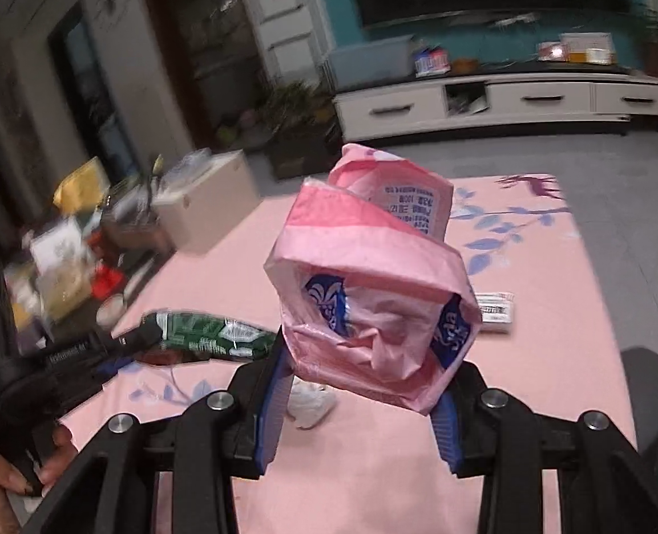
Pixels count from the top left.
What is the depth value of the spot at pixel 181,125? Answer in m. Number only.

2.56

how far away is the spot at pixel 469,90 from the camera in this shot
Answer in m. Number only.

1.54

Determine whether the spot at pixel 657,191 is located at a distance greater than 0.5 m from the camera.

yes

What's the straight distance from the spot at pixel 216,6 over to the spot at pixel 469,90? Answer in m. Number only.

2.01

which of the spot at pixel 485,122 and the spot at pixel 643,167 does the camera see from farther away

spot at pixel 485,122

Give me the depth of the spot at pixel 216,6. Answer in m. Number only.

2.05

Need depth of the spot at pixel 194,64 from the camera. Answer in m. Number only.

2.43

